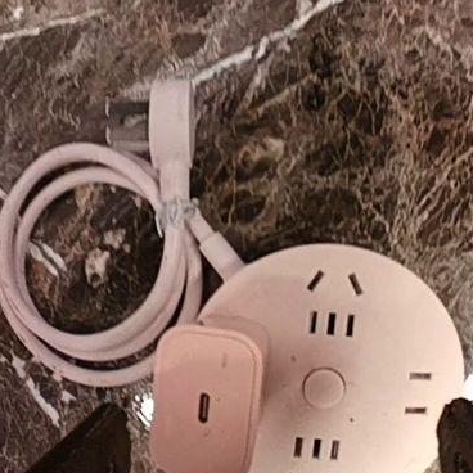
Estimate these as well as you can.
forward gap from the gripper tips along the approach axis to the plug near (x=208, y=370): 14 mm
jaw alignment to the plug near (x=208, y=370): Left 20 mm and up 5 mm
